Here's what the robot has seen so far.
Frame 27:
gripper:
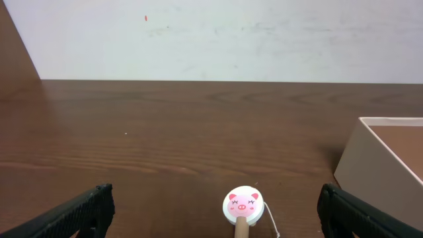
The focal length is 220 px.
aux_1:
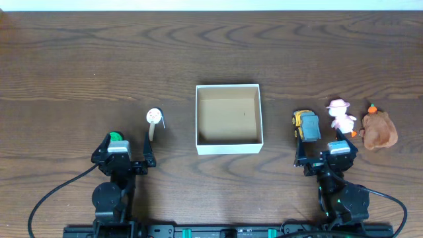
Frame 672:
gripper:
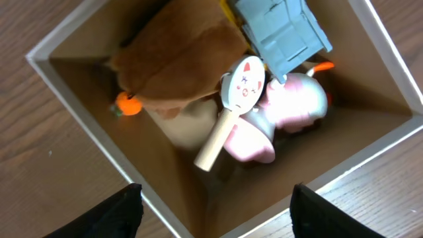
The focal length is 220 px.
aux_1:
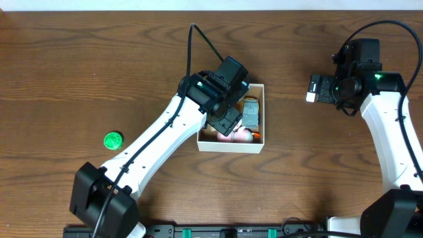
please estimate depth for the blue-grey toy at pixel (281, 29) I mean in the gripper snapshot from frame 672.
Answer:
around 157 mm
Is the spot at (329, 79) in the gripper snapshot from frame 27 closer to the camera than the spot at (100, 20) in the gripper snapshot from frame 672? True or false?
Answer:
false
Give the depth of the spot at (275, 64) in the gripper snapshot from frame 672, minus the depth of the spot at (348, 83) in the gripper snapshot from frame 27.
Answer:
-421 mm
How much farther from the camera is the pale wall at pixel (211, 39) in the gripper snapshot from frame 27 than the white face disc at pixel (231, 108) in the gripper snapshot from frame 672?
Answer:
372 mm
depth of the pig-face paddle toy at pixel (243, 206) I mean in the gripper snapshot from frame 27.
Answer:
around 251 mm
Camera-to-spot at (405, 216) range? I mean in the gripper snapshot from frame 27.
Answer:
around 195 mm
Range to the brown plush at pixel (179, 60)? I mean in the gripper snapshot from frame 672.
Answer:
around 152 mm
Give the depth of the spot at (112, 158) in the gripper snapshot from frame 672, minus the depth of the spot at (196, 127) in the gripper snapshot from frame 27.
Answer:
-270 mm
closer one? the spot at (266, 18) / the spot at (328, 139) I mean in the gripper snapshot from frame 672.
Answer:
the spot at (266, 18)
